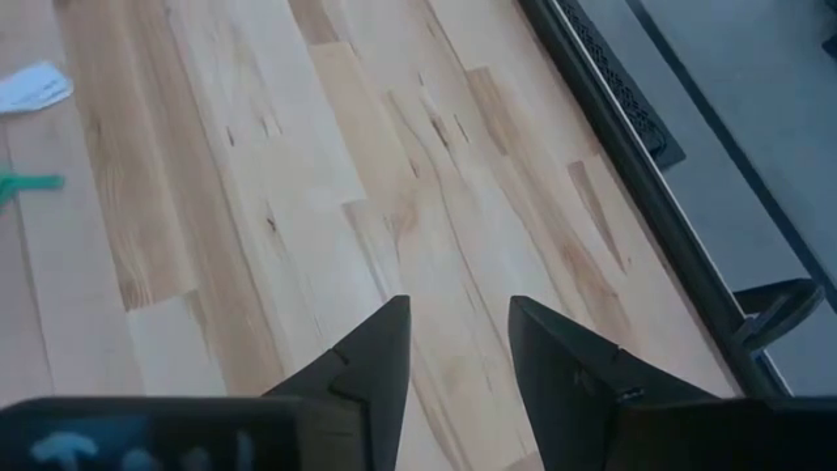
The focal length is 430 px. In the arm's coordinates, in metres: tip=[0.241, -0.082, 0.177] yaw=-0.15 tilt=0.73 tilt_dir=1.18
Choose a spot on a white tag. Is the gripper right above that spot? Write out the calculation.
White tag: at (33, 89)
Where the gripper would land: (377, 361)
Offset right in the image ≈ -0.254 m
Offset up in the image ≈ 0.183 m
Image right, in the arm's axes = (cos(yaw), sin(yaw)) = (cos(-0.15), sin(-0.15)) = (0.989, -0.149)
Image up, in the arm's axes = (-sin(yaw), cos(yaw)) = (0.149, 0.989)
Move = offset right × image right + offset up × image up = -0.254 × (0.989, -0.149) + 0.183 × (0.149, 0.989) = (-0.224, 0.219) m
Target = tip + move = (0.241, -0.082) + (-0.224, 0.219) = (0.017, 0.137) m
Length of the move = √((-0.224)² + 0.219²) = 0.313 m
Lined up (within 0.02 m)? 0.313 ≥ 0.02, so no
